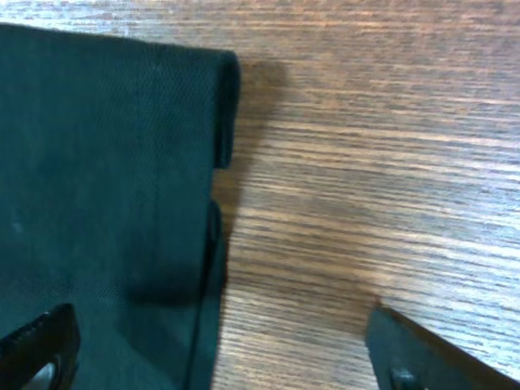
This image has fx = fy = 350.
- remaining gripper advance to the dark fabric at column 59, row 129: 2.4 centimetres
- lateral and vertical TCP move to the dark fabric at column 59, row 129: Left 4.8 centimetres and up 4.7 centimetres
